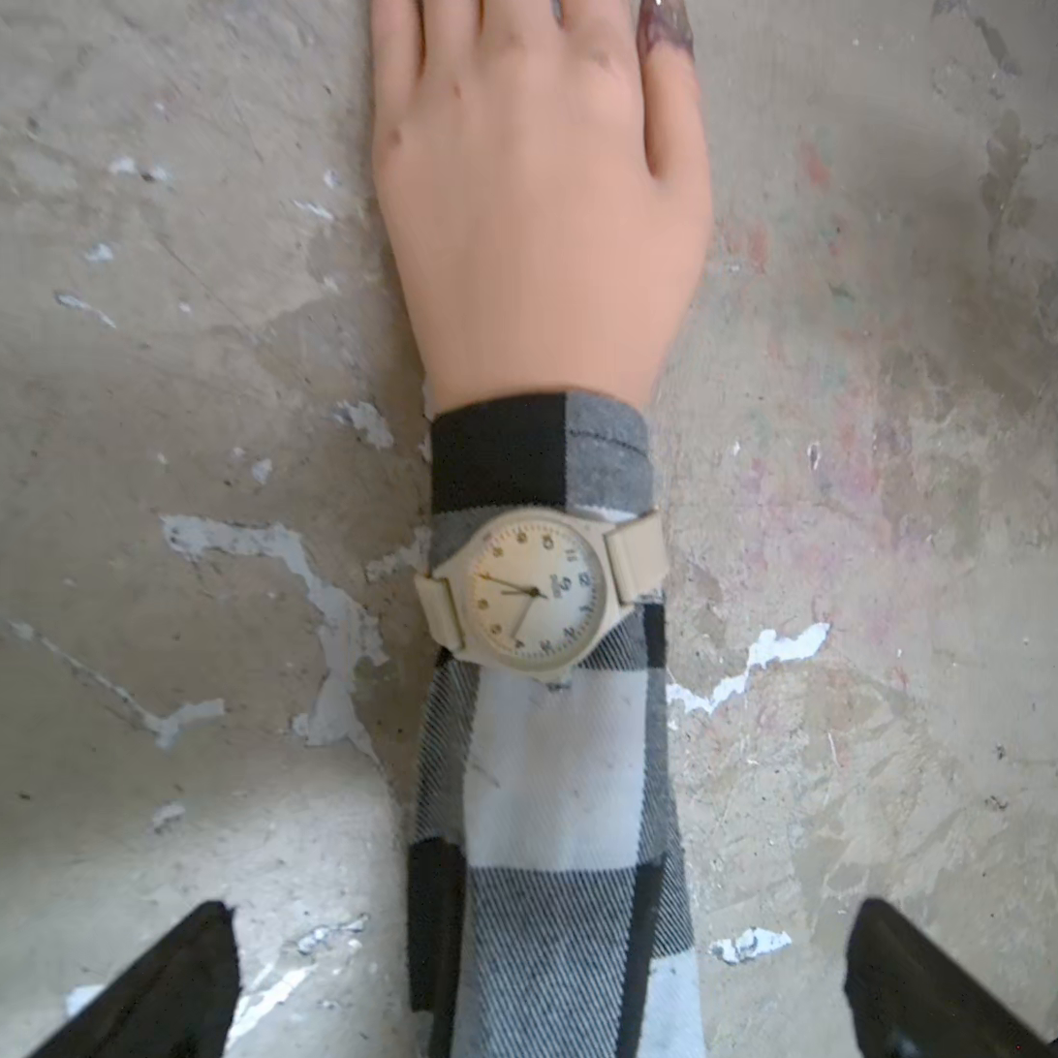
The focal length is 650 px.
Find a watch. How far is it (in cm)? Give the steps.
Position in the image: (539, 589)
Edges: (452, 654), (614, 523)
Size in the image = √((614 − 452)² + (654 − 523)²) = 208 px
Physical size ≈ 4.2 cm
Depth = focal length × physical size / size in the image = 650 × 4.2 / 208 = 13.1 cm
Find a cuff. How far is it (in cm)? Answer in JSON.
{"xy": [539, 457], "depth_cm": 13.8}
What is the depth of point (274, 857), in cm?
15.7
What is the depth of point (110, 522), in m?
0.144
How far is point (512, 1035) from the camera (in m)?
0.129
